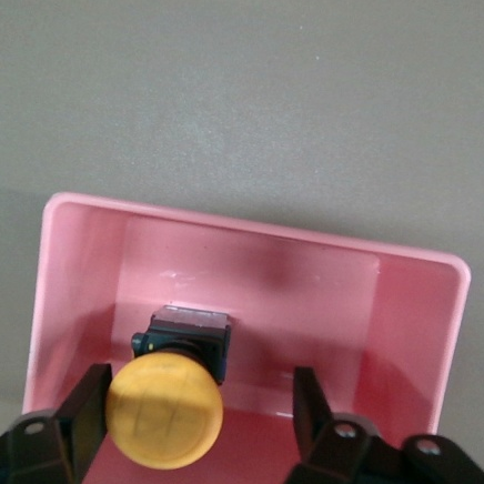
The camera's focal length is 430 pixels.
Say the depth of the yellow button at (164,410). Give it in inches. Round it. 5
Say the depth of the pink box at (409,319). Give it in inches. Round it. 7
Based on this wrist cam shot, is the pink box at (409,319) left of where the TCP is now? no
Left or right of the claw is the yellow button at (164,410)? left
